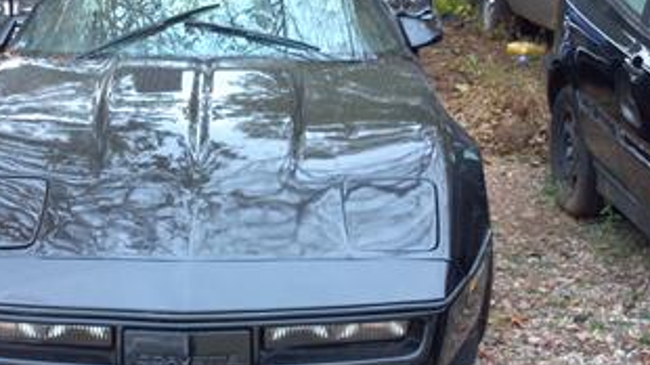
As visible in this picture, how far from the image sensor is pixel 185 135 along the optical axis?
171 inches

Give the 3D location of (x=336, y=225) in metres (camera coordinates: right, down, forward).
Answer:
(0.03, 0.13, 3.98)

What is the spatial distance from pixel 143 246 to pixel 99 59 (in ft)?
4.57

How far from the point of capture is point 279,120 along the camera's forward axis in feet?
14.7

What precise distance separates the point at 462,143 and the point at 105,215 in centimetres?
126

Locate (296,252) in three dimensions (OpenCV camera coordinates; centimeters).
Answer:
(-8, 20, 388)

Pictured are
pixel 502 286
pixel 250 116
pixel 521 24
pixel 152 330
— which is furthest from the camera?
pixel 521 24

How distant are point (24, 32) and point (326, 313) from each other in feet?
7.19

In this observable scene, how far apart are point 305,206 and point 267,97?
2.40 ft

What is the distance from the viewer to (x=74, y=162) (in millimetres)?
4214

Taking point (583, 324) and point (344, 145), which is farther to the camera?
point (583, 324)

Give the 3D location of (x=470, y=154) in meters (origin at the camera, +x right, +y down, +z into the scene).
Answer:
(0.47, -0.09, 4.51)

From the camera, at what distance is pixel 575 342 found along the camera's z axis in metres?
5.05

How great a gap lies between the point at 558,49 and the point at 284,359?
3.11 metres

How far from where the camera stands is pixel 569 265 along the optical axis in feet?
19.2

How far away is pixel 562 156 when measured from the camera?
21.6 ft

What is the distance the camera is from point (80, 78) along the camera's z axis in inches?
191

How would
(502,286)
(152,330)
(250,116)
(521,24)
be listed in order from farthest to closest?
(521,24)
(502,286)
(250,116)
(152,330)

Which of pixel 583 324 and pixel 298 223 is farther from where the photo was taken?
pixel 583 324

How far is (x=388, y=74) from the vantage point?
16.4 ft

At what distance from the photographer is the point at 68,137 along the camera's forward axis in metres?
4.36

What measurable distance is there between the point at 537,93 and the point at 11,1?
126 inches

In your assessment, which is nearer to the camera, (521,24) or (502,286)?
(502,286)
